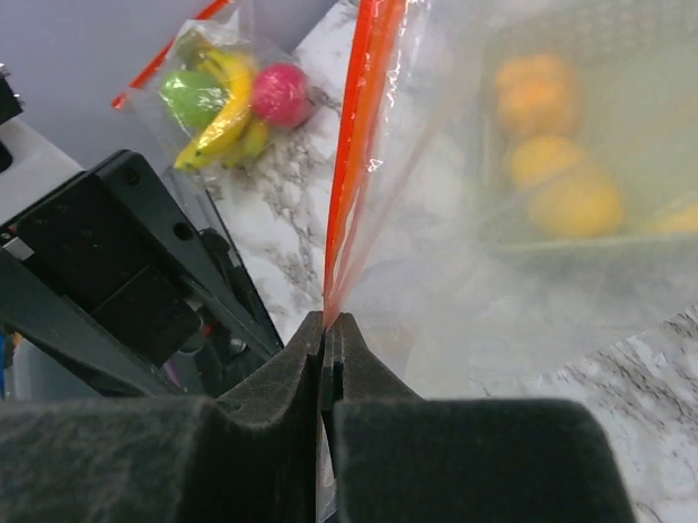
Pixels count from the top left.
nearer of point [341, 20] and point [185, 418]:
point [185, 418]
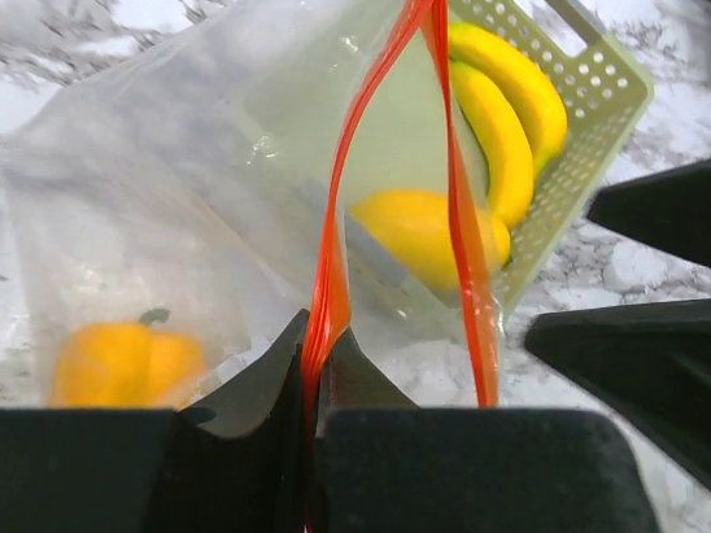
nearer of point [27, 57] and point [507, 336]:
point [27, 57]
